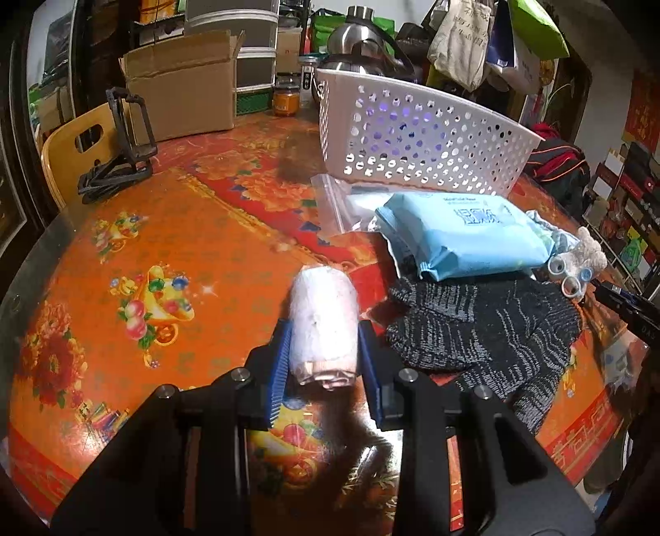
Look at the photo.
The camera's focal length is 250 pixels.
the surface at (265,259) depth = 18.4 centimetres
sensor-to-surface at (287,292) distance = 16.5 centimetres
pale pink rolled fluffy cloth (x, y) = (324,330)
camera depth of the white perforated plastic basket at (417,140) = 22.7 centimetres
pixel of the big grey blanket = Big grey blanket not visible
